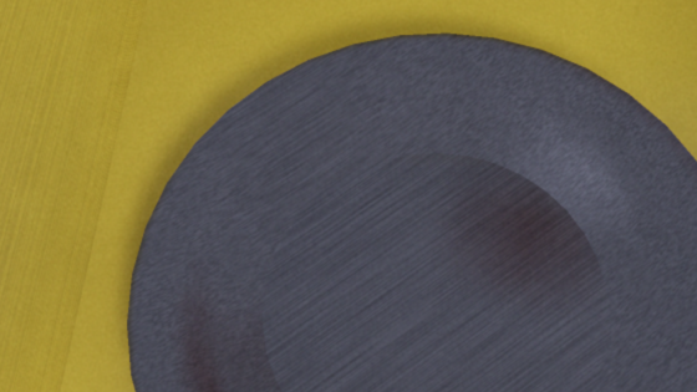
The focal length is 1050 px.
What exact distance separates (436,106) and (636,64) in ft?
0.340

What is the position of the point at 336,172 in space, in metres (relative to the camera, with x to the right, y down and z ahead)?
(-0.006, -0.011, 0.501)

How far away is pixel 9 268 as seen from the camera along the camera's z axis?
41.2 cm

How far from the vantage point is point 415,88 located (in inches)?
19.98

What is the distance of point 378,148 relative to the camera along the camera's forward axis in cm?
50.4

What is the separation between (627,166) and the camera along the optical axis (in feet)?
1.571

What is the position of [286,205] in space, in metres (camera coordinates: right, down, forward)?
(-0.029, 0.005, 0.495)

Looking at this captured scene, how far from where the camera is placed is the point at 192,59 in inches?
21.39

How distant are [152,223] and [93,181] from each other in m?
0.042

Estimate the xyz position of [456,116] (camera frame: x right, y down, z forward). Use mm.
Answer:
(52, -38, 504)

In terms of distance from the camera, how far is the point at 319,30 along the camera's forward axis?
54.4 centimetres

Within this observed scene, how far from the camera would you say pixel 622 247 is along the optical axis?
0.470 meters

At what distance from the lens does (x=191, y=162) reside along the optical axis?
1.609ft

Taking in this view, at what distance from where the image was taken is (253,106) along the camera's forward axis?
1.647ft
